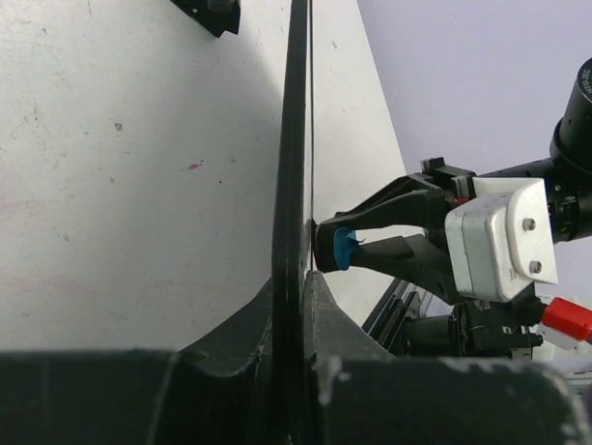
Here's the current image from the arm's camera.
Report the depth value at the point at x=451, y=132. 71.4 centimetres
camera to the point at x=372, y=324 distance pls 46.1 centimetres
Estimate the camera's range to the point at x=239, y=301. 27.9 centimetres
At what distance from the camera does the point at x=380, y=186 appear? 59.4 centimetres
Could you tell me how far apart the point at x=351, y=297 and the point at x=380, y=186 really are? 22.2 centimetres
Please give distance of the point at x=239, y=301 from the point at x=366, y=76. 48.3 centimetres
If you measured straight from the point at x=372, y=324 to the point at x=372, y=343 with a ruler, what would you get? 39.5 centimetres
